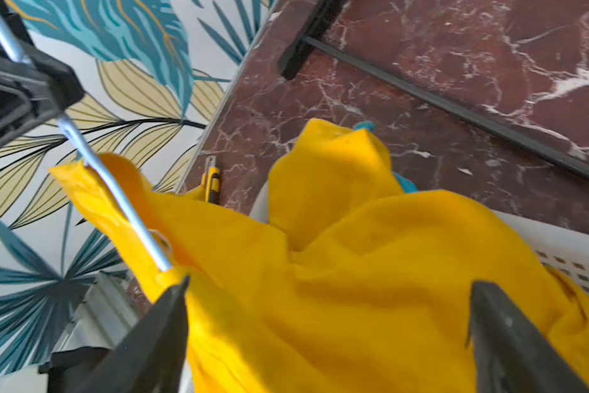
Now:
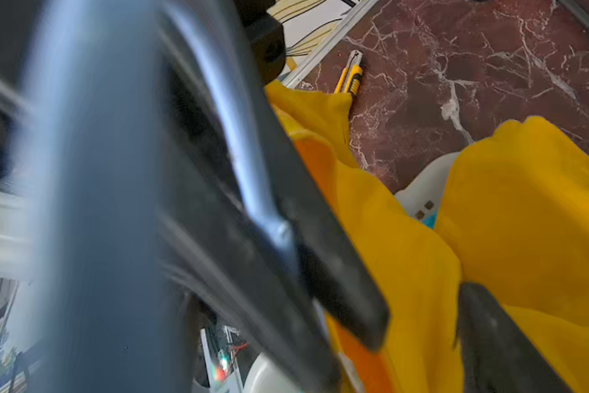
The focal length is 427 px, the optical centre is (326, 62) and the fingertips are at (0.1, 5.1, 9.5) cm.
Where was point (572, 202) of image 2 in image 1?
[327, 150]
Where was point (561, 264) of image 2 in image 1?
[335, 194]
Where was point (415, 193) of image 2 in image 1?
[257, 218]
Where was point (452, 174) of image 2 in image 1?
[270, 182]
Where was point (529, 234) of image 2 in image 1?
[315, 188]
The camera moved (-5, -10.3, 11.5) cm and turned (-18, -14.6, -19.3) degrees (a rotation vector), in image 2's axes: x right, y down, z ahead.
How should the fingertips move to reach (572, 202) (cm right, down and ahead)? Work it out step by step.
Same point in image 1: (327, 150)
Lens distortion: small
Without the rotation = (327, 150) rotated by (18, 14.6, 19.3) degrees = (429, 31)
Disparity in y = 31 - 202 = -171 px
Pixels from centre = 31 - 62 = -31 px
Depth = (focal length * move down - pixels from centre * move ahead) / disparity = (427 * (-10.3) - (-31) * 11.5) / (-171) = (-4398.1 - (-356.5)) / (-171) = -4041.6 / (-171) = 23.6 cm
Right of the camera: about 13.6 cm
Down from the camera: about 7.2 cm
Offset = (right, down, depth) - fingertips = (13.6, 7.2, 23.6) - (0.1, 5.1, 9.5) = (13.5, 2.1, 14.1) cm
Between the fingers? no
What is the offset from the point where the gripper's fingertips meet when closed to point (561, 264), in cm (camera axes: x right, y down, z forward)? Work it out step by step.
Same point in image 1: (335, 194)
Lens distortion: small
Without the rotation = (335, 194) rotated by (18, 14.6, 19.3) degrees = (421, 73)
Disparity in y = 73 - 264 = -191 px
Pixels from centre = 73 - 62 = 11 px
Depth = (focal length * move down - pixels from centre * move ahead) / disparity = (427 * (-10.3) - 11 * 11.5) / (-191) = (-4398.1 - 126.5) / (-191) = -4524.6 / (-191) = 23.7 cm
Right of the camera: about 13.1 cm
Down from the camera: about 10.5 cm
Offset = (right, down, depth) - fingertips = (13.1, 10.5, 23.7) - (0.1, 5.1, 9.5) = (13.0, 5.4, 14.2) cm
Between the fingers? no
